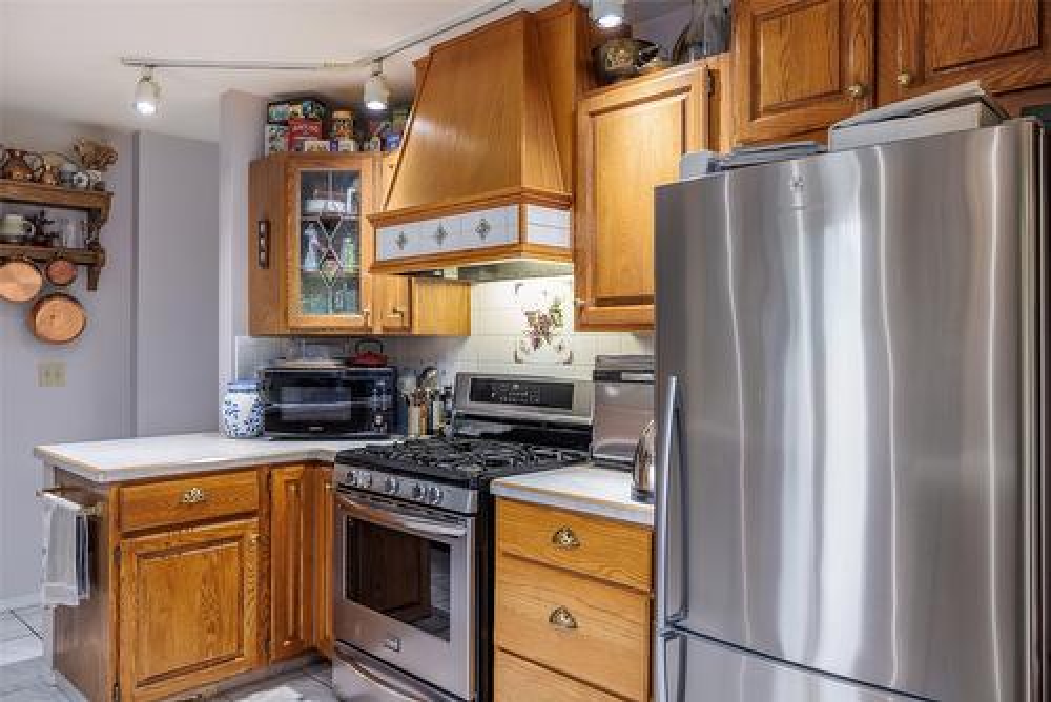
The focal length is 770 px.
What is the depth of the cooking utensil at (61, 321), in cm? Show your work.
Endpoints: (28, 318), (87, 318)
Physical size ≈ 28.4 cm
Apparent size = 87 - 28 = 59 px
Distance = focal length * physical size / apparent size = 770 * 28.4 / 59 = 370.6 cm
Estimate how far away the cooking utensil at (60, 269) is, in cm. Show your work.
Endpoints: (44, 271), (77, 271)
Physical size ≈ 15.9 cm
Apparent size = 77 - 44 = 33 px
Distance = focal length * physical size / apparent size = 770 * 15.9 / 33 = 371.0 cm
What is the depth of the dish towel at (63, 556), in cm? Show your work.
Endpoints: (63, 497), (63, 605)
Physical size ≈ 35.3 cm
Apparent size = 605 - 497 = 108 px
Distance = focal length * physical size / apparent size = 770 * 35.3 / 108 = 251.7 cm
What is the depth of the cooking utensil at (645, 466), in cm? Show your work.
Endpoints: (650, 420), (647, 503)
Physical size ≈ 21.0 cm
Apparent size = sqrt((650 - 647)^2 + (503 - 420)^2) = 83 px
Distance = focal length * physical size / apparent size = 770 * 21.0 / 83 = 194.8 cm
